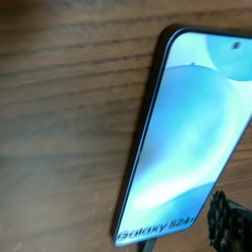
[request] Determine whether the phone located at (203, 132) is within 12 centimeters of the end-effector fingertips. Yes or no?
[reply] Yes.
